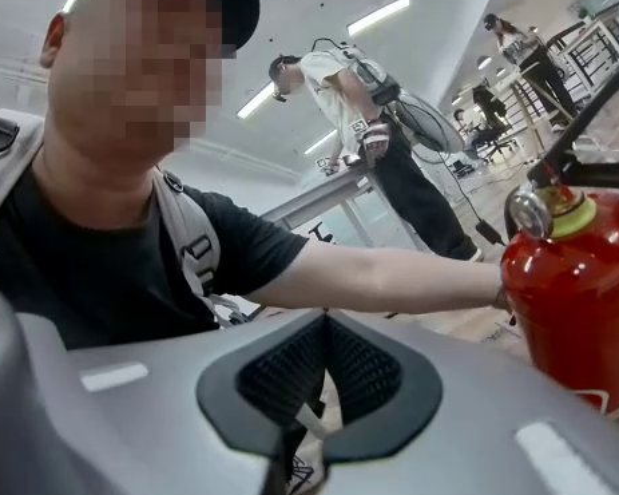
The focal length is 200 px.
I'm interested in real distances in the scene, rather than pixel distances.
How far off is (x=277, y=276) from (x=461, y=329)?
633mm

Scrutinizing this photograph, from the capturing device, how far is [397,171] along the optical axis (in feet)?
2.56

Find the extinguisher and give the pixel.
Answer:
(590, 288)

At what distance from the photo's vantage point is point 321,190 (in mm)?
1038

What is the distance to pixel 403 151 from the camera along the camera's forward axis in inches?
30.38

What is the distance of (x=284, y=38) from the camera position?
7.404ft

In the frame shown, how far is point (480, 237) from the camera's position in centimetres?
92.0

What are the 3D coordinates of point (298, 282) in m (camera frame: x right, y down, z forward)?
(-0.016, 0.054, 0.312)

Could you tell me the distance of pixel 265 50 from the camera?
2.36m

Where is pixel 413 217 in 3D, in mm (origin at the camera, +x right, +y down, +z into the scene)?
(466, -124, 825)

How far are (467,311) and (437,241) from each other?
13.23 inches

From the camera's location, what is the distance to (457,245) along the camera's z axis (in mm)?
783

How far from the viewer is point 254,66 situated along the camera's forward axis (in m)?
2.59
